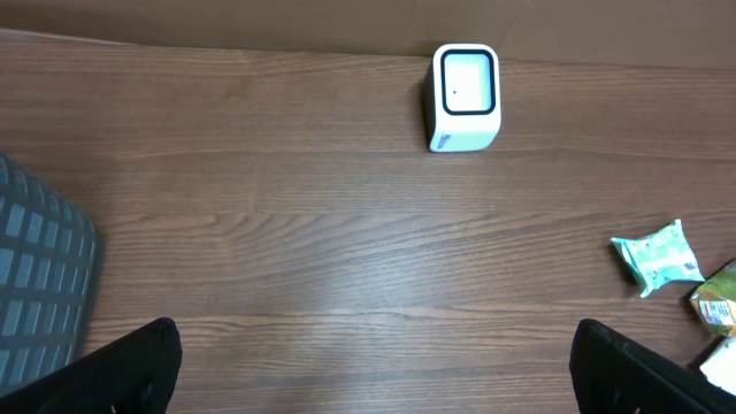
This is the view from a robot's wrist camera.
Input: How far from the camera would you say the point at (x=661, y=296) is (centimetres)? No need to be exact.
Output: 51 centimetres
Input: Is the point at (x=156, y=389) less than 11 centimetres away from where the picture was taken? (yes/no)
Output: Yes
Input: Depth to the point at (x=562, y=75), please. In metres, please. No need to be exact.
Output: 0.60 metres
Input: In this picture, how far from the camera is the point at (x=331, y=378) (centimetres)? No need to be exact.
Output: 43 centimetres
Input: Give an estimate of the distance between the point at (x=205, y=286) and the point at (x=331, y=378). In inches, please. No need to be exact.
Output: 7 inches
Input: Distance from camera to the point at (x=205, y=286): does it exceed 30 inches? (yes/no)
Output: No
